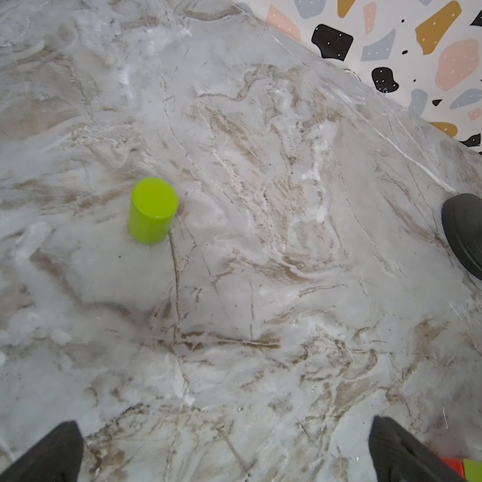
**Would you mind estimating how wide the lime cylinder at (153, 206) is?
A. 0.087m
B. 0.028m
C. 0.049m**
B. 0.028m

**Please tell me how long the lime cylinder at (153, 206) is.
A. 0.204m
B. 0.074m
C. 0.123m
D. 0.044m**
D. 0.044m

